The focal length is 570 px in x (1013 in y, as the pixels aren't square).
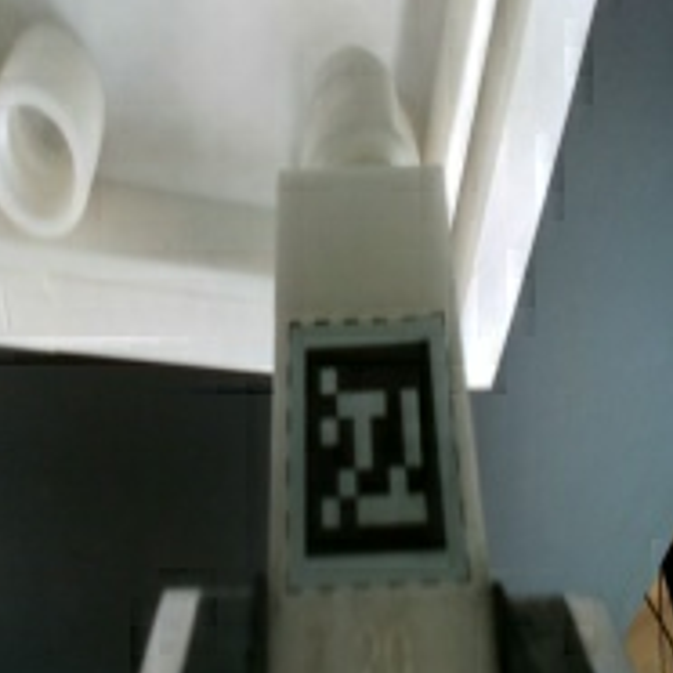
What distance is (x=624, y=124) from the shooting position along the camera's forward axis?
22.6 cm

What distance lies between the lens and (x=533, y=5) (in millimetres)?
174

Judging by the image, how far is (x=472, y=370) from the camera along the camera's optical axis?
0.758 ft

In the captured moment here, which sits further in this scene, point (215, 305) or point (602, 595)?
point (602, 595)

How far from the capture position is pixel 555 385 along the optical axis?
0.279 m

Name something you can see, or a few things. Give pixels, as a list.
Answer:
- leg (370, 367)

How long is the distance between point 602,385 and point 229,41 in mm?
200

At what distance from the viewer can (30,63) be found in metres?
0.188

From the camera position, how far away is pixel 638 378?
11.06 inches

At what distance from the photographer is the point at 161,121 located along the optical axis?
0.692 feet

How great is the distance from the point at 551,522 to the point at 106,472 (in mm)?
238

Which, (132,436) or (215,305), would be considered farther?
(132,436)

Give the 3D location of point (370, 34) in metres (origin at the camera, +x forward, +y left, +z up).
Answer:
(0.203, -0.012, 0.060)

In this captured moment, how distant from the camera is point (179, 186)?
0.222 meters

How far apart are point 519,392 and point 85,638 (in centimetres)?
25.8

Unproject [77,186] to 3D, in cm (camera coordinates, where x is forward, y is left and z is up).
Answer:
(19.7, 8.9, 2.9)

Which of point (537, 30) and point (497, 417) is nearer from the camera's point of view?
point (537, 30)

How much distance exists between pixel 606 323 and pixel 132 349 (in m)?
0.209
